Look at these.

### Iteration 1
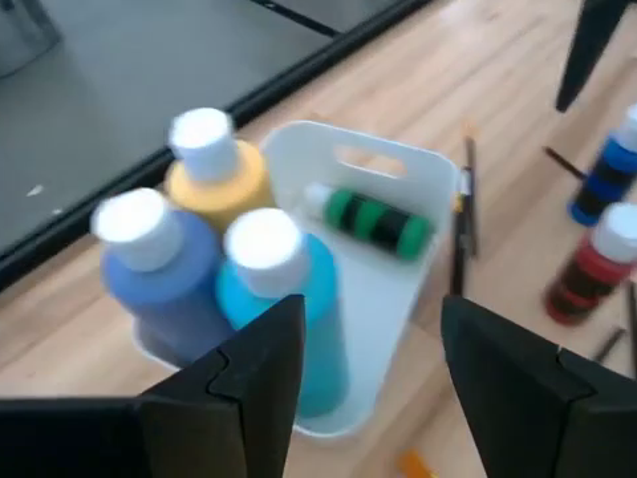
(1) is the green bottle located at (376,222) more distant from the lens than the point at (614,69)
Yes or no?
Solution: no
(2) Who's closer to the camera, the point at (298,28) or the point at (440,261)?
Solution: the point at (440,261)
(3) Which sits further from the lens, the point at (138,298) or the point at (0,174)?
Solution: the point at (0,174)
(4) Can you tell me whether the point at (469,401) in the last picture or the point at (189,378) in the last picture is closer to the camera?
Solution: the point at (189,378) in the last picture

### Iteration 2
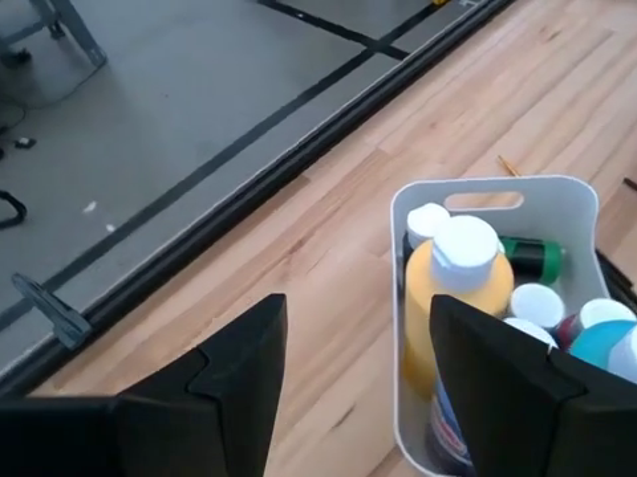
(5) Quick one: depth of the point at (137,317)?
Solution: 38 centimetres
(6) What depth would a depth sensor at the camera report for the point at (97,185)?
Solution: 178 centimetres
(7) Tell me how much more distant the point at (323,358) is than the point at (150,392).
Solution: 27 centimetres
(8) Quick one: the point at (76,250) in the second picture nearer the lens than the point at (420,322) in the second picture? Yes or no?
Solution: no
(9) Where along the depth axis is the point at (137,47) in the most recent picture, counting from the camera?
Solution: 243 centimetres
